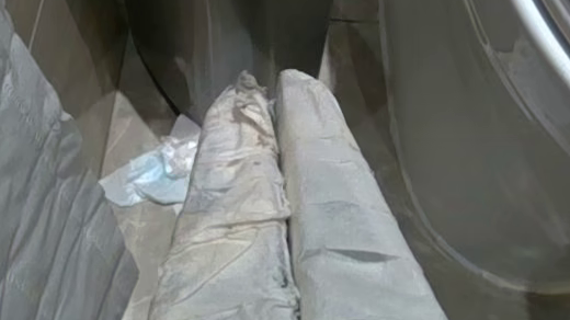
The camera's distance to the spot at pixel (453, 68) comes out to 65.4 centimeters.
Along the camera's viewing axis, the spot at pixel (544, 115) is 42.8 centimeters out.
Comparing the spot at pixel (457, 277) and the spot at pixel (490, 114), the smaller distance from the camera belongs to the spot at pixel (490, 114).
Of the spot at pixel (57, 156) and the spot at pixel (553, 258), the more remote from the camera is the spot at pixel (553, 258).
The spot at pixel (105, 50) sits 77.0 centimeters from the camera.
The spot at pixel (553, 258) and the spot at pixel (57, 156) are 48.0 centimeters apart.
